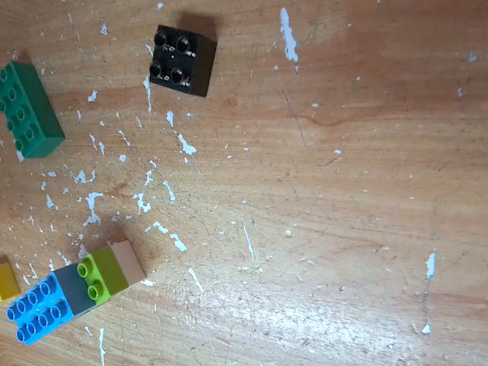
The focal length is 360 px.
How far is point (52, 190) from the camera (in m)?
0.312
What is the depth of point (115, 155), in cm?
27.3
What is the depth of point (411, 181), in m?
0.187
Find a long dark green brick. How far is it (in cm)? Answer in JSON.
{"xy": [26, 109], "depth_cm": 27.9}
